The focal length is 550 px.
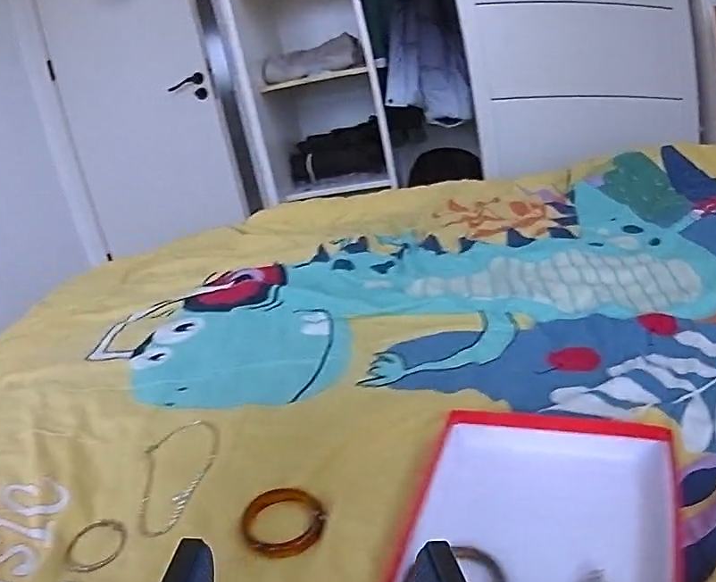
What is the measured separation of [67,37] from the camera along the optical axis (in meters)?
2.05

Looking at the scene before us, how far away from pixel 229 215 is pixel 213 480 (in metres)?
1.83

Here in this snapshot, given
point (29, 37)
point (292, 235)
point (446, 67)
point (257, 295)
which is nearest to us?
point (257, 295)

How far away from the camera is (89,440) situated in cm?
60.8

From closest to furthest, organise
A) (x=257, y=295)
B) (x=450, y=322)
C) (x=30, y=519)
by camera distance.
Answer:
(x=30, y=519) < (x=450, y=322) < (x=257, y=295)

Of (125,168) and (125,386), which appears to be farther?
(125,168)

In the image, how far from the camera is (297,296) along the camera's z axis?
0.88m

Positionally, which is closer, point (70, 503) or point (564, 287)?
point (70, 503)

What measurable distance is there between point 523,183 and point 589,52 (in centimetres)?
59.8

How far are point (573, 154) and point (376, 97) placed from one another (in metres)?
0.62

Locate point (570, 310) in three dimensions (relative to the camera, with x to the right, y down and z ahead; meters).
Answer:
(0.279, 0.016, 0.689)

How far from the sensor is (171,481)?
0.52 meters

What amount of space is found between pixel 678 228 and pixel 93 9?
2.28 metres

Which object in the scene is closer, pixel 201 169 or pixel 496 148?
pixel 496 148

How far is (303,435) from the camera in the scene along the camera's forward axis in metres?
0.55

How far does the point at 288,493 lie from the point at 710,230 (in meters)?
0.77

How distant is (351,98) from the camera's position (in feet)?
6.65

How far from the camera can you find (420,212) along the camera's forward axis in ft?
3.92

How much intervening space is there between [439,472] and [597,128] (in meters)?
1.44

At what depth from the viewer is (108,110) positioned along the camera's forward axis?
2152 mm

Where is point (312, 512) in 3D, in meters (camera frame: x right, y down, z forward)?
(-0.038, 0.191, 0.448)

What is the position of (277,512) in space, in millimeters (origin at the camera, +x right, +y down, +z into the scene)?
(-71, 195, 456)

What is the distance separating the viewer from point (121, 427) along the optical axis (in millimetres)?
623
